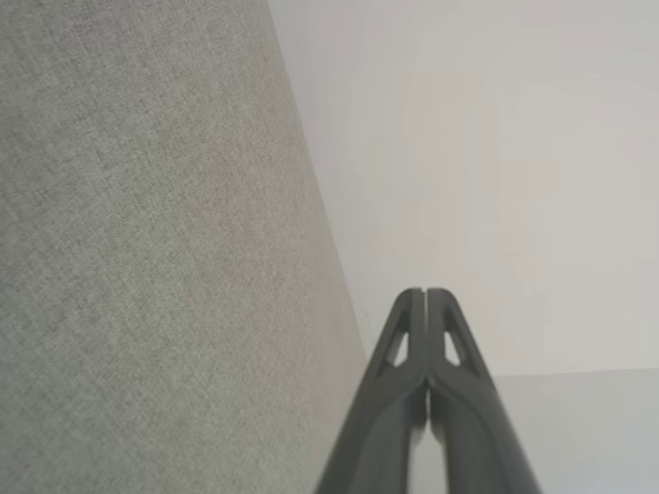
**Question:** How much distance lies between point x=196, y=210 and point x=248, y=93, point to point in meters?
**Answer:** 0.104 m.

**Question:** If you measured straight from point x=288, y=194 to point x=83, y=222 with a ruler, what would you get in meters?
**Answer:** 0.181 m.

**Question:** How far is point x=196, y=210 from me, looking through this camera in meters?
**Answer:** 0.253 m.

**Question:** Let me check the distance from point x=318, y=393 to point x=268, y=374. (Unit: meters)
**Answer:** 0.081 m.

**Question:** Check whether point x=56, y=284 lies at a greater depth than point x=248, y=93.
**Answer:** No.

**Question:** Given 0.4 m, is point x=268, y=374 nearer the camera than that?
**Answer:** Yes.

